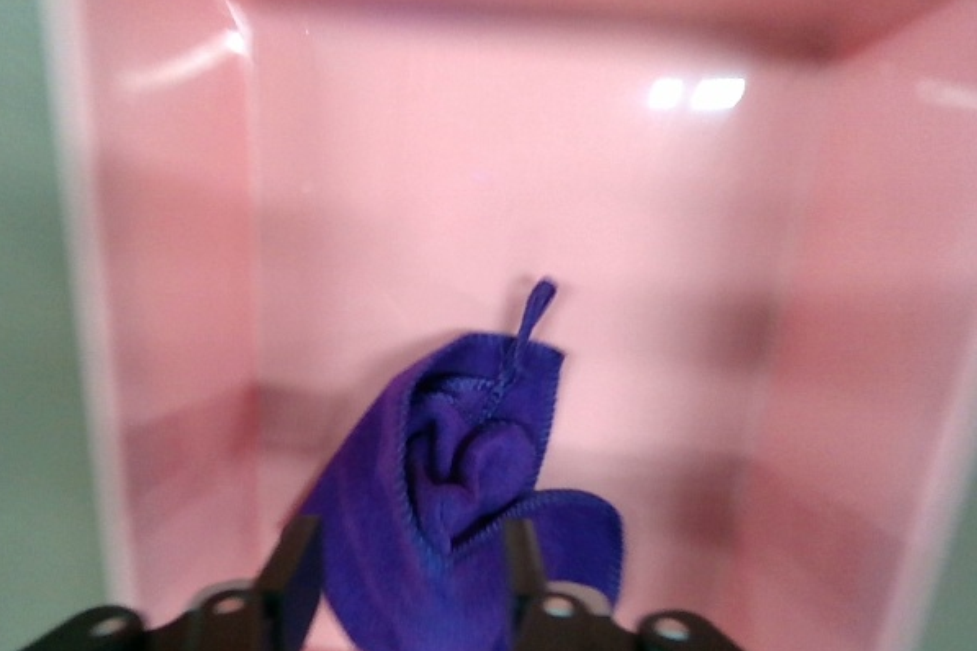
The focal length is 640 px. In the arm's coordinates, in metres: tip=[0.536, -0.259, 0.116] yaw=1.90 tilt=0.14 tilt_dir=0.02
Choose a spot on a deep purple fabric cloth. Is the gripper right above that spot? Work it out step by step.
Deep purple fabric cloth: pixel (441, 460)
Going straight down, the gripper lands at: (435, 429)
Offset right in the picture ≈ 0.003 m
Offset up in the picture ≈ -0.010 m
Picture right, in the arm's axes = (cos(yaw), sin(yaw)) = (cos(1.90), sin(1.90)) = (-0.323, 0.946)
Picture up, in the arm's axes = (-sin(yaw), cos(yaw)) = (-0.946, -0.323)
Move = offset right × picture right + offset up × picture up = 0.003 × (-0.323, 0.946) + (-0.010) × (-0.946, -0.323) = (0.008, 0.006) m
Goal = tip + move = (0.536, -0.259) + (0.008, 0.006) = (0.544, -0.253) m
Distance to move = √(0.008² + 0.006²) = 0.010 m
Lined up (within 0.02 m)? 0.010 < 0.02, so yes
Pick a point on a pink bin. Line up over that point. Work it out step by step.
Pink bin: pixel (342, 133)
Going straight down, the gripper lands at: (435, 429)
Offset right in the picture ≈ -0.036 m
Offset up in the picture ≈ 0.110 m
Picture right, in the arm's axes = (cos(yaw), sin(yaw)) = (cos(1.90), sin(1.90)) = (-0.323, 0.946)
Picture up, in the arm's axes = (-sin(yaw), cos(yaw)) = (-0.946, -0.323)
Move = offset right × picture right + offset up × picture up = -0.036 × (-0.323, 0.946) + 0.110 × (-0.946, -0.323) = (-0.092, -0.070) m
Goal = tip + move = (0.536, -0.259) + (-0.092, -0.070) = (0.444, -0.329) m
Distance to move = √((-0.092)² + (-0.070)²) = 0.116 m
Lined up already (within 0.02 m)? 0.116 ≥ 0.02, so no
